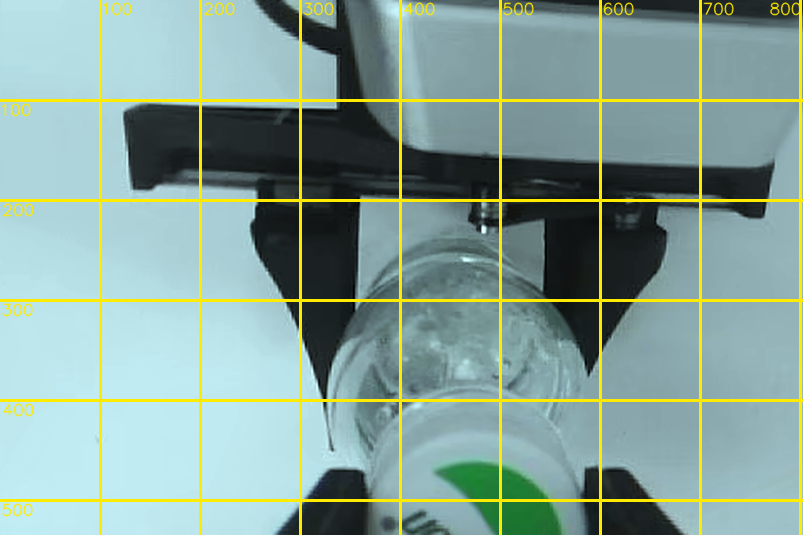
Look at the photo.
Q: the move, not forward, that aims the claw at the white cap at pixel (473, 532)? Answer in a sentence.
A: To point right at the white cap at pixel (473, 532), I need to shift 1 mm to the left and 8 mm up.
